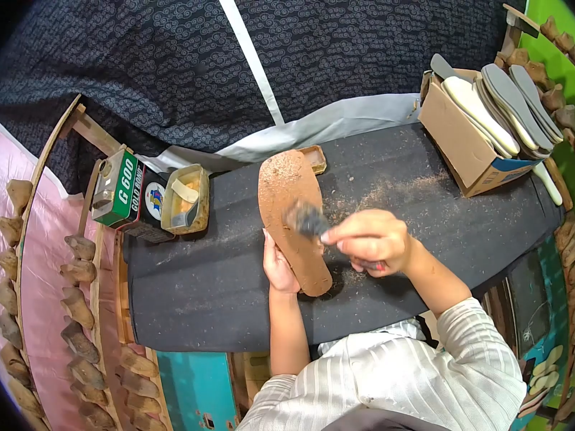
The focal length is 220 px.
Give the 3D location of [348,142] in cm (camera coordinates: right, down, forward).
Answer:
(15.8, -19.2, 54.6)

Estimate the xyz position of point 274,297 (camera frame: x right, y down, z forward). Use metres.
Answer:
(-0.022, 0.129, 0.335)

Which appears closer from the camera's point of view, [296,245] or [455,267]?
[296,245]

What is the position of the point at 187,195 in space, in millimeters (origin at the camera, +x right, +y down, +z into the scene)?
(-283, -56, 584)

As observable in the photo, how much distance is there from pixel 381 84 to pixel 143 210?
0.798 meters

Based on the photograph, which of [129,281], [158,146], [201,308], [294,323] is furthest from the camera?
[158,146]

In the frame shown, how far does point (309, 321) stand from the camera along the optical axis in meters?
0.412

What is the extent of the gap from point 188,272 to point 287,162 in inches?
15.85

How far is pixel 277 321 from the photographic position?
34.4 centimetres

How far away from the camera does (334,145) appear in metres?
0.550

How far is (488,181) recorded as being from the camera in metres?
0.339

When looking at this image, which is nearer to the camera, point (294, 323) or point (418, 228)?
point (294, 323)

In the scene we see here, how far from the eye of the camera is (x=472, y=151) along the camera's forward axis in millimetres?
319

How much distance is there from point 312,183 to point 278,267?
12.9 centimetres

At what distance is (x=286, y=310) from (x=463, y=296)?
29.6cm

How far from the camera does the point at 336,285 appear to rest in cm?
43.2

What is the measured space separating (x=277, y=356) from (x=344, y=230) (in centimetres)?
29.1

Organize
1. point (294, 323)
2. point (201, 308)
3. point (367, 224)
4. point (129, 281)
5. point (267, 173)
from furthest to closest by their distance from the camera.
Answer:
point (129, 281) → point (201, 308) → point (294, 323) → point (267, 173) → point (367, 224)

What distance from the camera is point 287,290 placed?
332mm

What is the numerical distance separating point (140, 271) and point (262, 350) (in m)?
0.448

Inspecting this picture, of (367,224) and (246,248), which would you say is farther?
(246,248)

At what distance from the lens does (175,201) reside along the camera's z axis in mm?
579

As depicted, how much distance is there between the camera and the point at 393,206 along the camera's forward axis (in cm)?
46.9
